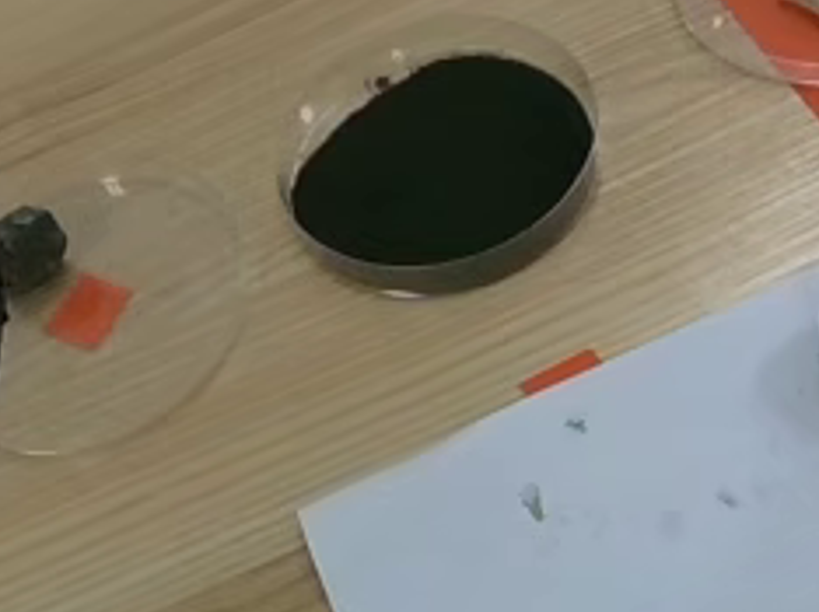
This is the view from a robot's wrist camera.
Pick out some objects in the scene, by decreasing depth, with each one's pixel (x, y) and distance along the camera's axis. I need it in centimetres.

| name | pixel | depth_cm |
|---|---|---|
| clear petri dish | [439, 155] | 37.5 |
| black powder | [453, 159] | 37.3 |

